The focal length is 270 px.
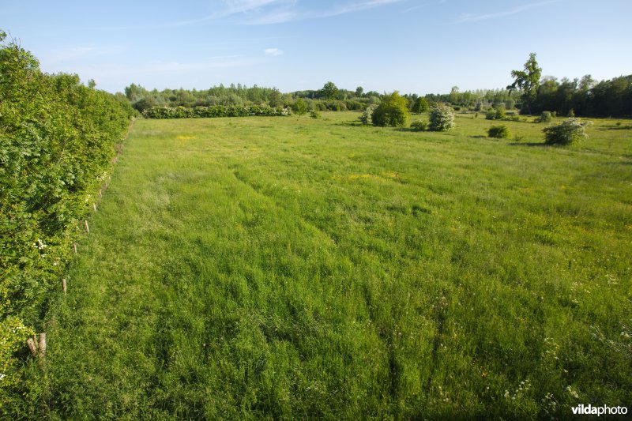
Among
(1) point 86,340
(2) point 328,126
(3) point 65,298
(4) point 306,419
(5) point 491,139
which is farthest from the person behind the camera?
(2) point 328,126

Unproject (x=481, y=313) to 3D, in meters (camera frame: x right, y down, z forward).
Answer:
(3.49, 2.17, 5.61)

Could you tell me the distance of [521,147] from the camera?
2503cm

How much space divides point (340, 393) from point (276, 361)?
3.94 ft

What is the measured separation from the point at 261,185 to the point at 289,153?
9227 millimetres

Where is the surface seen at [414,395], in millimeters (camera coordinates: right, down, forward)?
(1487, 2795, 4016)

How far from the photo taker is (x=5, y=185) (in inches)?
178

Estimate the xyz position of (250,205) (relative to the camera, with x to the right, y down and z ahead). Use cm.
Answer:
(-284, -20, 1143)

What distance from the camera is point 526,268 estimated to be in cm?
699

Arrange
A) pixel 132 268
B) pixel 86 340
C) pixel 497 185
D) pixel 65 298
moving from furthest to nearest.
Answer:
pixel 497 185, pixel 132 268, pixel 65 298, pixel 86 340

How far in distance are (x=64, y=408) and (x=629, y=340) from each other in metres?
9.52

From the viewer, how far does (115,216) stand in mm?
10438

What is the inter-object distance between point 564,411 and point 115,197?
52.9 feet

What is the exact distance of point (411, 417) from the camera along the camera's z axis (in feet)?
12.3

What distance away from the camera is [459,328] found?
518 cm

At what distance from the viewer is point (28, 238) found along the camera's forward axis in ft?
15.5

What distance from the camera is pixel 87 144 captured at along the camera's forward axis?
10.9 meters

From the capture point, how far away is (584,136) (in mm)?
25766

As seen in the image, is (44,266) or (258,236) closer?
(44,266)

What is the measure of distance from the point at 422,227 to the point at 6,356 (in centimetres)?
1017

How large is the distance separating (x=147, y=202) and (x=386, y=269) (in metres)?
10.7

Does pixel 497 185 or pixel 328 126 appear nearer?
pixel 497 185

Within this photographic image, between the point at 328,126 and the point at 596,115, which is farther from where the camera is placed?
the point at 596,115
